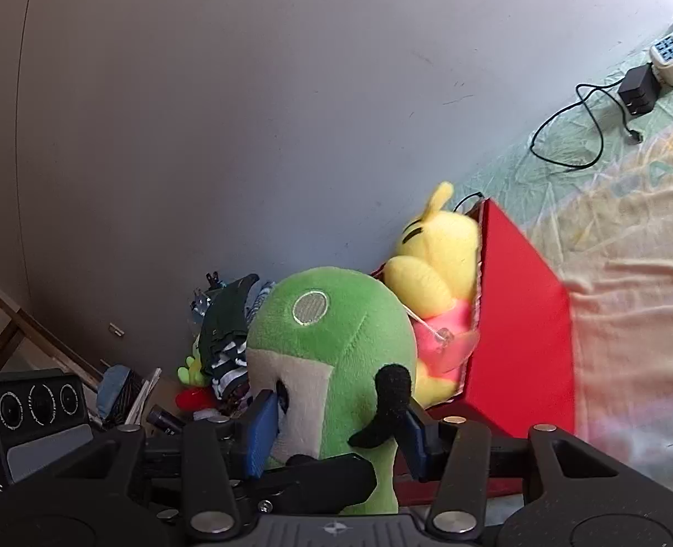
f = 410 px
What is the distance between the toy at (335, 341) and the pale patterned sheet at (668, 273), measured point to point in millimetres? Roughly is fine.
293 mm.

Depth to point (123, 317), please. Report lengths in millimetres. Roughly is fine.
1641 mm.

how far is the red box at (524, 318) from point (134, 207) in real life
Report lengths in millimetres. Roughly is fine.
1152 mm.

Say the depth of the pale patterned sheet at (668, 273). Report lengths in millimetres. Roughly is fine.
252 mm.

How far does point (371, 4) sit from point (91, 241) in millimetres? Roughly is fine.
1260 mm.

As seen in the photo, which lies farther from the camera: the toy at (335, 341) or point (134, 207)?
Point (134, 207).

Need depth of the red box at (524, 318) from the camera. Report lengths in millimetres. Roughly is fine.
264 mm.

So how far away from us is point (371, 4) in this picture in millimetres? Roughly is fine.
586 mm.

